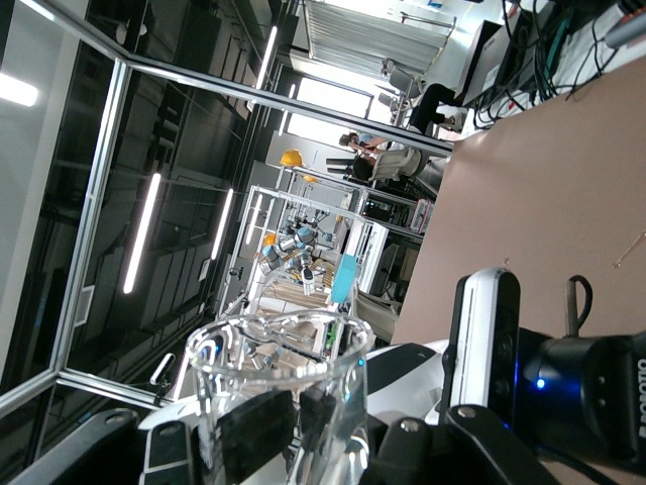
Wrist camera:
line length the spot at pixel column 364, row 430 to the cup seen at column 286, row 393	3 cm
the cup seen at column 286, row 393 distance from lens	10 cm
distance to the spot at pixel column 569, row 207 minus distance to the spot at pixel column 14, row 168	-165 cm
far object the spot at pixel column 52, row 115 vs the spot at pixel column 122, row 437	the spot at pixel column 52, row 115
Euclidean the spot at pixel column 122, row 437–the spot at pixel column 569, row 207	64 cm
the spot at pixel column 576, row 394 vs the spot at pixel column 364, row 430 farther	the spot at pixel column 576, row 394
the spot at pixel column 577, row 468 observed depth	20 cm
